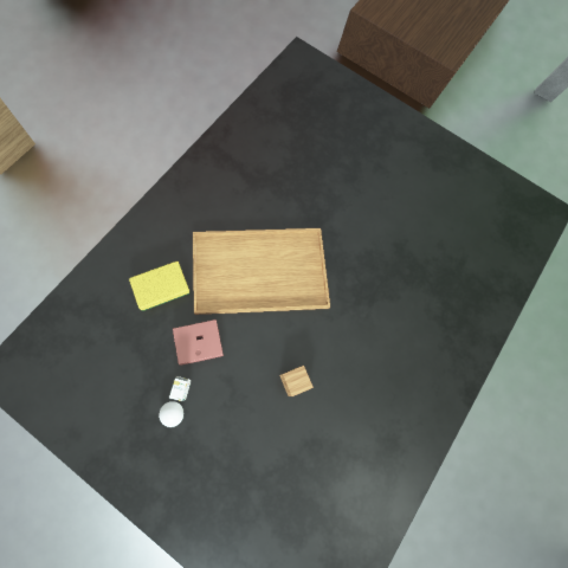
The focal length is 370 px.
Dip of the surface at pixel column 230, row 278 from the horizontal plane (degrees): 0
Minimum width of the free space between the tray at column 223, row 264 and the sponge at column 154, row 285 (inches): 0.4
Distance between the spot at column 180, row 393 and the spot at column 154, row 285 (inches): 8.5
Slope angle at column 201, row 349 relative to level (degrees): 3
